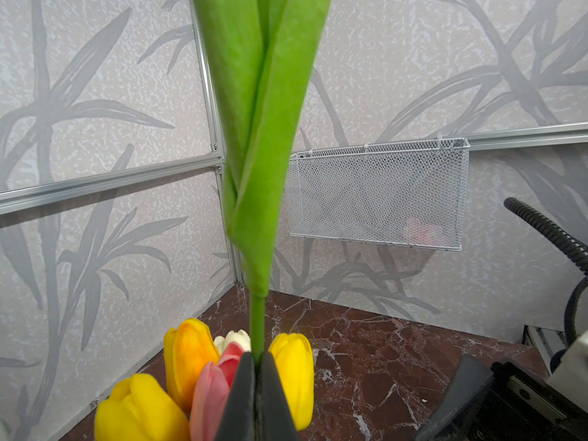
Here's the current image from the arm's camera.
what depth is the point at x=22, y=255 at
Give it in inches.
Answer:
Depth: 15.3 in.
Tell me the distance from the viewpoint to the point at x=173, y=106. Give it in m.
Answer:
0.652 m.
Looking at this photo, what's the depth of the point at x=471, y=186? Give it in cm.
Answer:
About 59.2 cm.
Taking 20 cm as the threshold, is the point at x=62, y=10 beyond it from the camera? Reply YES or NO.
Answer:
YES
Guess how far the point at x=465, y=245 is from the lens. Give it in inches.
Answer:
Roughly 24.8 in from the viewpoint.
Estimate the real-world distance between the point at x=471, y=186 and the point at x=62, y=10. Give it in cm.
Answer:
They're about 83.8 cm apart.
